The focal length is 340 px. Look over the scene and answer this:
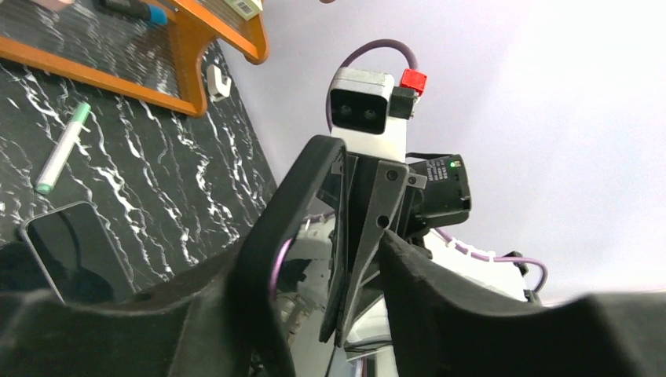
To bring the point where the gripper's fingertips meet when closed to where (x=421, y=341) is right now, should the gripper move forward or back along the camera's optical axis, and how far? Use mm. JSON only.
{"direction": "back", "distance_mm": 66}

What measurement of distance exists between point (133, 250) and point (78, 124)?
0.159 metres

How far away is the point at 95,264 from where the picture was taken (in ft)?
1.183

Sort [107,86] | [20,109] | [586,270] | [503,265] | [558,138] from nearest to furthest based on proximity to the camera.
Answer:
1. [20,109]
2. [107,86]
3. [503,265]
4. [558,138]
5. [586,270]

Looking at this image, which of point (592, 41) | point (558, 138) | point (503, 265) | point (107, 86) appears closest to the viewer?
point (107, 86)

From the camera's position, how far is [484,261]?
1.435 ft

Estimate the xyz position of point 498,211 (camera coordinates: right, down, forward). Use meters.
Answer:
(0.373, 0.043, 0.735)

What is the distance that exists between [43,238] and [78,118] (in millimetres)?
145

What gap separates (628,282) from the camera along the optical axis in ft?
2.351

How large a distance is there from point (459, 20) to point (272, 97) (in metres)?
0.417

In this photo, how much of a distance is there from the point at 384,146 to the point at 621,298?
22.4 centimetres

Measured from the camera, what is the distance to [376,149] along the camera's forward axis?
253mm

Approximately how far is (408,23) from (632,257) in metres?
0.667

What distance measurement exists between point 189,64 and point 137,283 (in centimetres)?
36.2

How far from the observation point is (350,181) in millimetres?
237

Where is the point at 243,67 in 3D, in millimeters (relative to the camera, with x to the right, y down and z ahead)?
(-191, -283, 770)

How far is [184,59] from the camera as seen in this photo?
569 millimetres

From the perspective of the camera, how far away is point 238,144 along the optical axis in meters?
0.696

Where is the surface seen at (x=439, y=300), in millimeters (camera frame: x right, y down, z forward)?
(24, 23, 72)

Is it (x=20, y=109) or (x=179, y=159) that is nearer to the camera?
(x=20, y=109)

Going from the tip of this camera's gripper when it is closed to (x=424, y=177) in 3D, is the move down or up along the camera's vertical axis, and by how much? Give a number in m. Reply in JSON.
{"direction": "up", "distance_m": 0.028}

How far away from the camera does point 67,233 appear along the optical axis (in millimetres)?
341

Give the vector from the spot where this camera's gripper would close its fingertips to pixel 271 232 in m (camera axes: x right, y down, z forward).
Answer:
(-0.013, -0.007, -0.057)

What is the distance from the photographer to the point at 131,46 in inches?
19.27

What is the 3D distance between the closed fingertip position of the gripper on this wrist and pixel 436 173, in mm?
195

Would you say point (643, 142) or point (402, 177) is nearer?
point (402, 177)

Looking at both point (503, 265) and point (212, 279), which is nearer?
point (212, 279)
